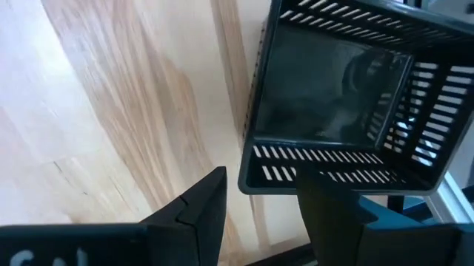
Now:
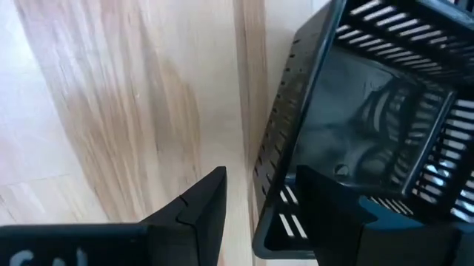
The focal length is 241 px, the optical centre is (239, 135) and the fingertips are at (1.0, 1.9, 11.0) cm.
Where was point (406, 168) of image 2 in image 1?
[379, 125]
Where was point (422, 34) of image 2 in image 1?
[359, 15]
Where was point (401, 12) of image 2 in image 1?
[333, 2]
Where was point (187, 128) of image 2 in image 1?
[187, 108]
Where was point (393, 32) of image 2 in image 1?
[337, 15]
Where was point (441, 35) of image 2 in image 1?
[372, 14]
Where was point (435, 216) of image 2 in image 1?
[400, 162]
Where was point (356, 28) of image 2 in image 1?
[308, 14]
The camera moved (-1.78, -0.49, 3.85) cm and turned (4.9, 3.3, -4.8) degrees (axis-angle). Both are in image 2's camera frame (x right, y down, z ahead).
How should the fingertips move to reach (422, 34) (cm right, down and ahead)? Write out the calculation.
Match in image 1: (359, 15)
Lens distortion: small
Without the rotation = (359, 15) rotated by (-4.9, -3.3, 4.8) degrees = (346, 52)
Shift in x = 346 - 422 = -76 px
Pixels from centre = 346 - 239 = 107 px
Depth = (focal length · move right - pixels from centre · move ahead) / shift = (241 · (-1.78) - 107 · 3.85) / (-76) = (-428.98 - 411.95) / (-76) = -840.93 / (-76) = 11.1 cm
Right of the camera ≈ 8.6 cm
Down from the camera ≈ -4.7 cm
Offset = (right, down, depth) - fingertips = (8.6, -4.7, 11.1) - (1.0, 1.9, 11.0) = (7.6, -6.6, 0.1) cm
Between the fingers? no
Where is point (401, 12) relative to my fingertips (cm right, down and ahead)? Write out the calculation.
Match in image 1: (333, 2)
Lens distortion: small
Without the rotation = (333, 2) rotated by (-4.9, -3.3, 4.8) degrees = (323, 37)
Shift in x = 323 - 401 = -78 px
Pixels from centre = 323 - 239 = 84 px
Depth = (focal length · move right - pixels from centre · move ahead) / shift = (241 · (-1.78) - 84 · 3.85) / (-78) = (-428.98 - 323.4) / (-78) = -752.38 / (-78) = 9.6 cm
Right of the camera = (x - centre x) · depth / focal length = (401 - 239) · 9.6 / 241 = 6.5 cm
Down from the camera = (y - centre y) · depth / focal length = (12 - 135) · 9.6 / 241 = -4.9 cm
Offset = (right, down, depth) - fingertips = (6.5, -4.9, 9.6) - (1.0, 1.9, 11.0) = (5.5, -6.8, -1.4) cm
Between the fingers? no
